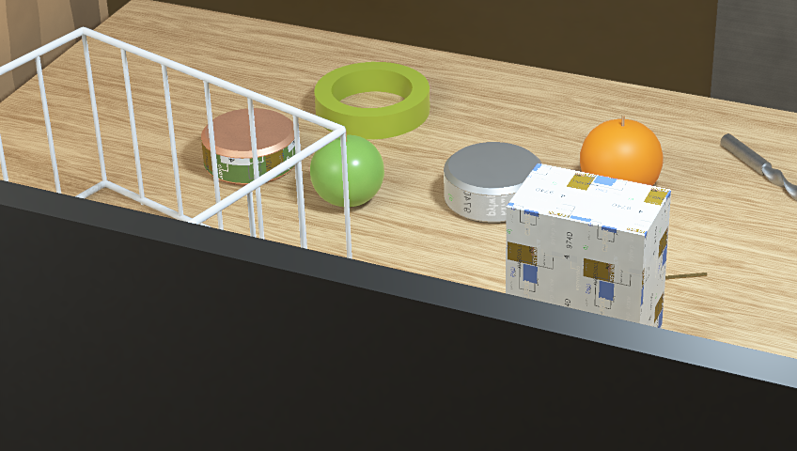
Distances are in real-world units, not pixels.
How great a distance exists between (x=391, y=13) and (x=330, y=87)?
1920mm

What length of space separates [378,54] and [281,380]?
0.906 meters

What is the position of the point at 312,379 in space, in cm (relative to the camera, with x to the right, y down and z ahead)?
(-4.2, 7.5, 84.6)

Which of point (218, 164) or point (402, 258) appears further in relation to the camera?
point (218, 164)

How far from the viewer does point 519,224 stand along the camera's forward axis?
1187 millimetres

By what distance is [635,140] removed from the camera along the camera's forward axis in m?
1.448

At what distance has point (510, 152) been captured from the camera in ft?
4.880

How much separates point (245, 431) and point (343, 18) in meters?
2.669

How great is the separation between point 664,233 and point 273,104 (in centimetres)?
32.1

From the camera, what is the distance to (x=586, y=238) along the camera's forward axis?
1170 millimetres

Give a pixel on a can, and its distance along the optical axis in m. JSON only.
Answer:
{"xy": [486, 179], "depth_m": 1.451}

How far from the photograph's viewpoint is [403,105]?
1.585 m

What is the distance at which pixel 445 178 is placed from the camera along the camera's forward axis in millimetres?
1469

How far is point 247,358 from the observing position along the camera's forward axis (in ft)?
2.811

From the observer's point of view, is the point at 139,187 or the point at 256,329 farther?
the point at 139,187

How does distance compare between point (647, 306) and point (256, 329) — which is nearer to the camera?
point (256, 329)

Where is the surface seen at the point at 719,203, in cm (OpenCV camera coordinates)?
(27.4, -1.9, 147.5)

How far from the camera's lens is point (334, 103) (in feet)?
5.224
